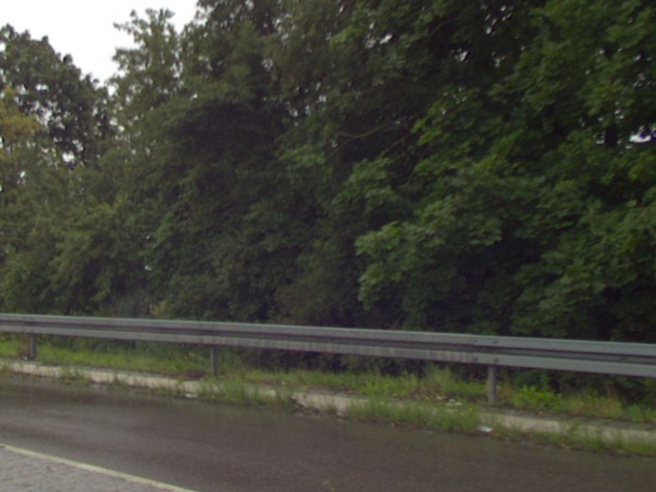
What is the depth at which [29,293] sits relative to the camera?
20849 mm

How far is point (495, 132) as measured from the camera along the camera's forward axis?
1399 centimetres

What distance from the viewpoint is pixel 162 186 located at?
20.5m

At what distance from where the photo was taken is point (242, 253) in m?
16.8

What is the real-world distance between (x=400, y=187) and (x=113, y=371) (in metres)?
5.39

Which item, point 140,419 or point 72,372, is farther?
point 140,419

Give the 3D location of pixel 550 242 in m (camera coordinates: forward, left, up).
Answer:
(12.56, -2.80, 0.03)

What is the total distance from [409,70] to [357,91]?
2619mm

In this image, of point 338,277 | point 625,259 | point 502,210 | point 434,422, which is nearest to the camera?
point 434,422

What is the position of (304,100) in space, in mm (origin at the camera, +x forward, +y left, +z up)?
(18657, 518, 2896)

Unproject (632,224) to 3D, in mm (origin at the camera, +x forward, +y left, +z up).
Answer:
(11526, -3453, 235)

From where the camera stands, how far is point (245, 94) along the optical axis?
16.6 metres

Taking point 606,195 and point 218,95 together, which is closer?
point 606,195

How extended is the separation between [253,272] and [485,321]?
5.02 meters

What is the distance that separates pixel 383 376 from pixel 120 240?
34.0 feet

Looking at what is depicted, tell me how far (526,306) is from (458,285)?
99 cm

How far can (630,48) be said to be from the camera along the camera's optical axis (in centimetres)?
1266

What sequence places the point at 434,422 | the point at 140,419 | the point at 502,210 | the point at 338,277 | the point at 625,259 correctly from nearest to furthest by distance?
the point at 434,422 → the point at 625,259 → the point at 502,210 → the point at 338,277 → the point at 140,419

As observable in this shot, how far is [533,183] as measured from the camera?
42.3ft

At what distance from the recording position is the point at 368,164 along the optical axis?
51.9ft

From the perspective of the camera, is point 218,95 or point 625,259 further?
point 218,95

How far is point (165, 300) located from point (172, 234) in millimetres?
1880

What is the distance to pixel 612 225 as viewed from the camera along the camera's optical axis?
38.4 feet
